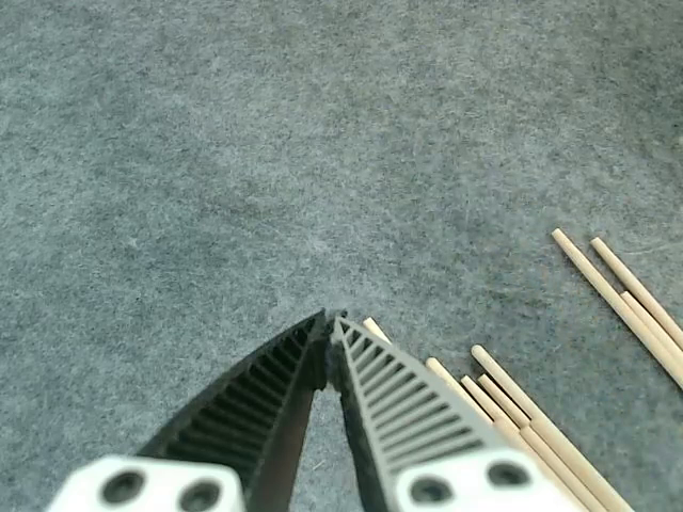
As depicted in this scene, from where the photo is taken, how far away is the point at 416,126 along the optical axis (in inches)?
9.77

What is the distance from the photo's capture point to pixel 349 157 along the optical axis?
24.2cm

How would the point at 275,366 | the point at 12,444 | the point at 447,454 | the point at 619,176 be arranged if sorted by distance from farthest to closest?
the point at 619,176, the point at 12,444, the point at 275,366, the point at 447,454

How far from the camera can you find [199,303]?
0.218 metres

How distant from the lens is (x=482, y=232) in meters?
0.227

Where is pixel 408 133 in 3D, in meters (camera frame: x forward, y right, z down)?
(0.247, 0.035, -0.062)

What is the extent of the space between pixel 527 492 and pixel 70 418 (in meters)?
0.196

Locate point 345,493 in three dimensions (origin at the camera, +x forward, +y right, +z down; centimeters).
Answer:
(19.1, 0.2, 9.4)

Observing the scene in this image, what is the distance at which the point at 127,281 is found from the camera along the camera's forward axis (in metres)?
0.222

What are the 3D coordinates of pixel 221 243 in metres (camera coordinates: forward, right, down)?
(0.227, -0.056, -0.005)

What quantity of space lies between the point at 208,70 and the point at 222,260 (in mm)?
111

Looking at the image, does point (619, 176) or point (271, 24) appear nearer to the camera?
point (619, 176)

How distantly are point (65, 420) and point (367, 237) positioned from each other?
151 mm

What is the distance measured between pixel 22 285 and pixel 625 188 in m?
0.288

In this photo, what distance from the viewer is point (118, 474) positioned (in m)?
0.070

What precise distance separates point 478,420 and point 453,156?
17.9 centimetres

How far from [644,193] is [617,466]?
12.7 cm

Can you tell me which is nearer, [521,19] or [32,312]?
[32,312]

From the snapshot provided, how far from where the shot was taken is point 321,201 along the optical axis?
0.234 meters

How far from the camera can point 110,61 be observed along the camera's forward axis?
26.6 centimetres

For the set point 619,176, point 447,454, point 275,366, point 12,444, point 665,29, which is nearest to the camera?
point 447,454

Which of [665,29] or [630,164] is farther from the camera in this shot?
[665,29]

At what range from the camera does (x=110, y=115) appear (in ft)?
0.831
